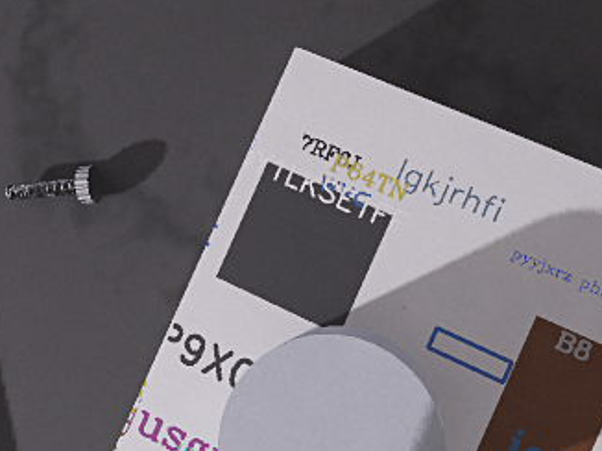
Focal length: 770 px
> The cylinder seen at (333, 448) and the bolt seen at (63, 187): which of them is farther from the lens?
The bolt.
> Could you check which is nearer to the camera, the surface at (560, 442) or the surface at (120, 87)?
The surface at (560, 442).
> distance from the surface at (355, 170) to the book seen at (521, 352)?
59 mm.
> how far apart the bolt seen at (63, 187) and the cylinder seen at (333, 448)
119 mm.
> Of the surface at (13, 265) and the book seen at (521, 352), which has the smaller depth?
The book seen at (521, 352).
